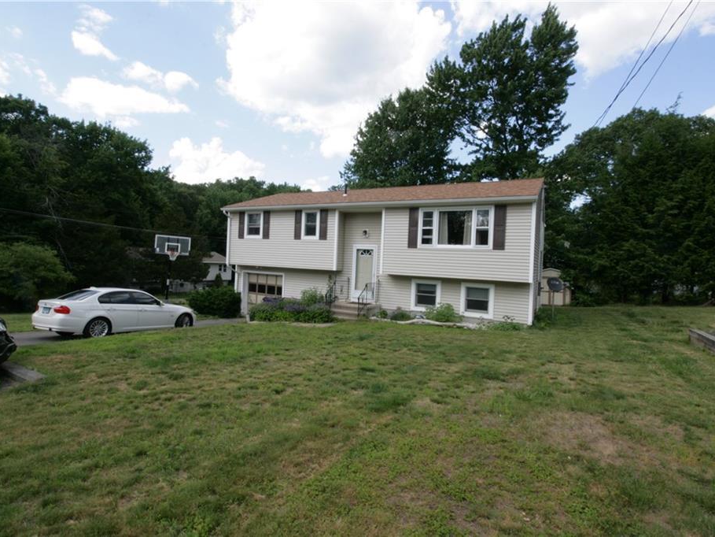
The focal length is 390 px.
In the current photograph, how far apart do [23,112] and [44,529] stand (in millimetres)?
40235

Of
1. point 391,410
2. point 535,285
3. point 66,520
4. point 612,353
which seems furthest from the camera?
point 535,285

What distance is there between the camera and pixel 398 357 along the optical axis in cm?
744

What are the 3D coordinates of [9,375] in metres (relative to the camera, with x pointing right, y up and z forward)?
(-5.14, -1.57, 5.70)

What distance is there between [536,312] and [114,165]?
36177 millimetres

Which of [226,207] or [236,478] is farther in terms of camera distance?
[226,207]

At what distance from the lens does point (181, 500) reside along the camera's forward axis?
2688 mm

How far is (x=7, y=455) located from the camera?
10.7 ft

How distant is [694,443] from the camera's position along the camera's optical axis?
391cm

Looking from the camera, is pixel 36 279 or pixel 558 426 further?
pixel 36 279

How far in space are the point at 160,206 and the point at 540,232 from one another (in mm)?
39815

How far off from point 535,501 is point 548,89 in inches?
1072

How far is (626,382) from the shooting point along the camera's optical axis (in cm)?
598

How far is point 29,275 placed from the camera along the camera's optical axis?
66.4 feet

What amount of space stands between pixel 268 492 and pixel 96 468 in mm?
1470

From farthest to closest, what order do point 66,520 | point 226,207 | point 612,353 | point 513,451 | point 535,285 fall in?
point 226,207 → point 535,285 → point 612,353 → point 513,451 → point 66,520

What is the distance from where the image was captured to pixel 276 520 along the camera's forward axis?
8.32ft

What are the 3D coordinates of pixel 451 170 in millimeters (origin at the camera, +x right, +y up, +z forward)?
(7001, 7271, 29312)

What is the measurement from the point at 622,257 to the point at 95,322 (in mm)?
24367

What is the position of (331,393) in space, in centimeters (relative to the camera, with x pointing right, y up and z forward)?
(-34, -163, 513)

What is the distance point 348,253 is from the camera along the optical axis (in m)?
16.0

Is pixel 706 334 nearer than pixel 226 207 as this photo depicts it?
Yes

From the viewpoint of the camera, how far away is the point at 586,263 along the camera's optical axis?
2279 centimetres
